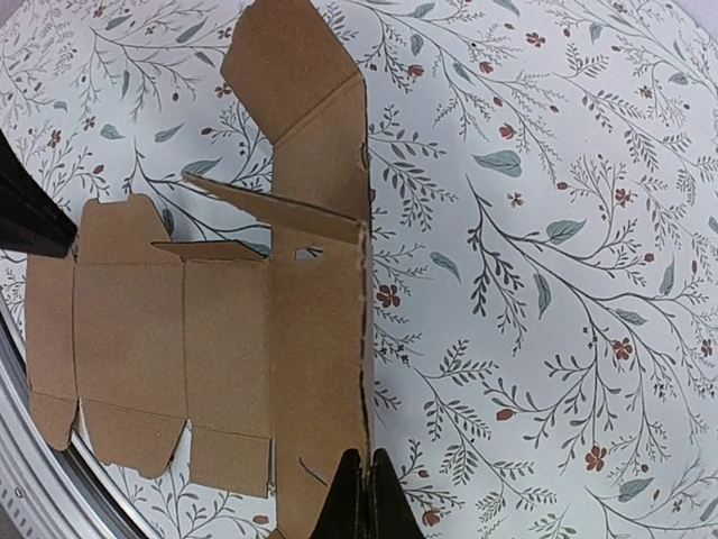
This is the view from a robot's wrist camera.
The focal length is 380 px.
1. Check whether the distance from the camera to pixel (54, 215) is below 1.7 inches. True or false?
false
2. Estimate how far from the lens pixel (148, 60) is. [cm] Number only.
27
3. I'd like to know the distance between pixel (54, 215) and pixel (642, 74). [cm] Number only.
41
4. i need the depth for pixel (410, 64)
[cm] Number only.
25
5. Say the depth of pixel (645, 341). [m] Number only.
0.21
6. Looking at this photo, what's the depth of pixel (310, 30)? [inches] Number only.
5
